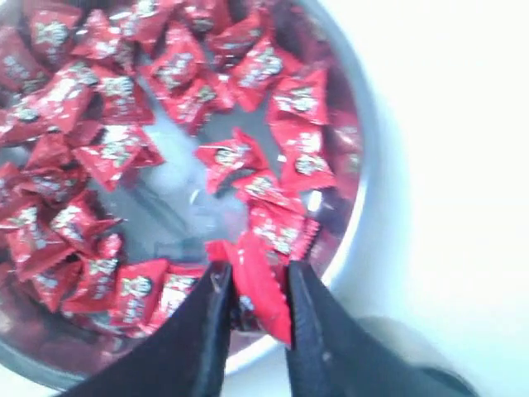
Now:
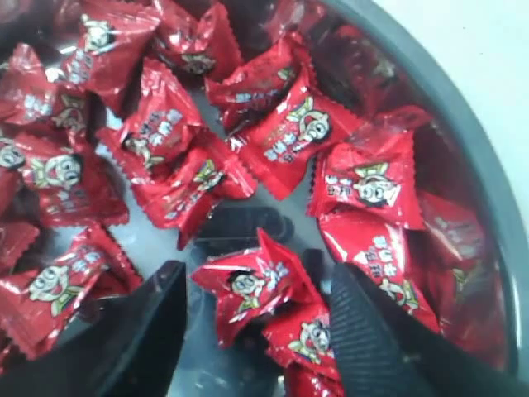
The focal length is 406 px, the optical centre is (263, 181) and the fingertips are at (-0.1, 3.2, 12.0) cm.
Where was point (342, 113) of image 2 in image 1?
[288, 59]
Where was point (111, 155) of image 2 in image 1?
[145, 82]
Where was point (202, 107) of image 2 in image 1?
[203, 54]
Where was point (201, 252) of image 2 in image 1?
[198, 140]
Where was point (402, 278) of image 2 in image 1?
[315, 154]
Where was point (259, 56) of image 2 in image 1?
[241, 21]
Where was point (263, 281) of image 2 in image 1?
[234, 154]
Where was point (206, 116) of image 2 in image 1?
[205, 59]
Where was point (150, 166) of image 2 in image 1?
[172, 88]
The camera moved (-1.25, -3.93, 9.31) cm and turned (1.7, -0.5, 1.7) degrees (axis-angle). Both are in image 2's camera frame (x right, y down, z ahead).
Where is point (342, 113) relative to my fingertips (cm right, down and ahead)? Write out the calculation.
Same point in image 1: (288, 59)
Lens distortion: small
Corrected for the turn = (288, 59) rotated by (-1.7, 0.5, -1.7) degrees = (288, 71)
Shift in x = 288 - 342 = -54 px
Pixels from centre = 288 - 263 = 25 px
Depth = (focal length * move right - pixels from centre * move ahead) / shift = (406 * (-1.25) - 25 * 9.31) / (-54) = (-507.5 - 232.75) / (-54) = -740.25 / (-54) = 13.7 cm
Right of the camera = (x - centre x) * depth / focal length = (342 - 263) * 13.7 / 406 = 2.7 cm
Down from the camera = (y - centre y) * depth / focal length = (113 - 181) * 13.7 / 406 = -2.3 cm
Offset = (right, down, depth) - fingertips = (2.7, -2.3, 13.7) - (-0.1, 3.2, 12.0) = (2.8, -5.5, 1.7) cm
Between the fingers? no
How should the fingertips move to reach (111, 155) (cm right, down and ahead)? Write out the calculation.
Same point in image 1: (145, 82)
Lens distortion: small
Corrected for the turn = (145, 82) rotated by (-1.7, 0.5, -1.7) degrees = (147, 98)
Shift in y = 98 - 155 = -57 px
Pixels from centre = 98 - 181 = -83 px
Depth = (focal length * move down - pixels from centre * move ahead) / shift = (406 * (-3.93) - (-83) * 9.31) / (-57) = (-1595.58 - (-772.73)) / (-57) = -822.85 / (-57) = 14.4 cm
Right of the camera = (x - centre x) * depth / focal length = (111 - 263) * 14.4 / 406 = -5.4 cm
Down from the camera = (y - centre y) * depth / focal length = (155 - 181) * 14.4 / 406 = -0.9 cm
Offset = (right, down, depth) - fingertips = (-5.4, -0.9, 14.4) - (-0.1, 3.2, 12.0) = (-5.3, -4.1, 2.4) cm
Between the fingers? no
